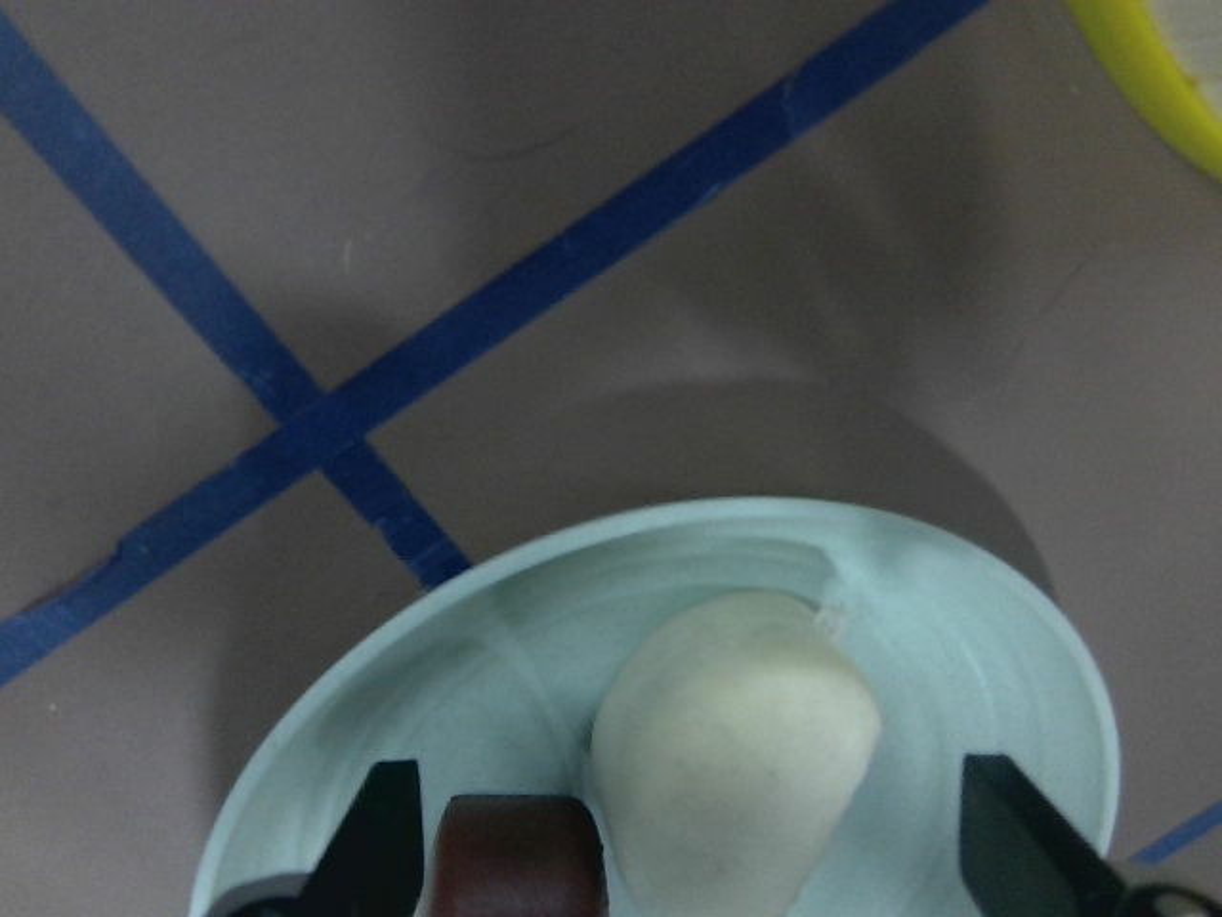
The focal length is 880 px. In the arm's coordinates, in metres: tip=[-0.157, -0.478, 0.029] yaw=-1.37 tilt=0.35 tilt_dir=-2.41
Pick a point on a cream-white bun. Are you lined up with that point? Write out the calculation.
Cream-white bun: pixel (736, 736)
Going straight down, the gripper lands at: (684, 778)
Gap right in the image ≈ 0.007 m
Gap up in the image ≈ 0.011 m
Image right, in the arm's axes = (cos(yaw), sin(yaw)) = (cos(-1.37), sin(-1.37)) = (0.199, -0.980)
Image up, in the arm's axes = (-sin(yaw), cos(yaw)) = (0.980, 0.199)
Move = gap right · image right + gap up · image up = 0.007 · (0.199, -0.980) + 0.011 · (0.980, 0.199) = (0.012, -0.005) m
New position = tip + move = (-0.157, -0.478) + (0.012, -0.005) = (-0.145, -0.483) m
Distance to move = √(0.012² + (-0.005)²) = 0.013 m
Lined up (within 0.02 m)? 0.013 < 0.02, so yes
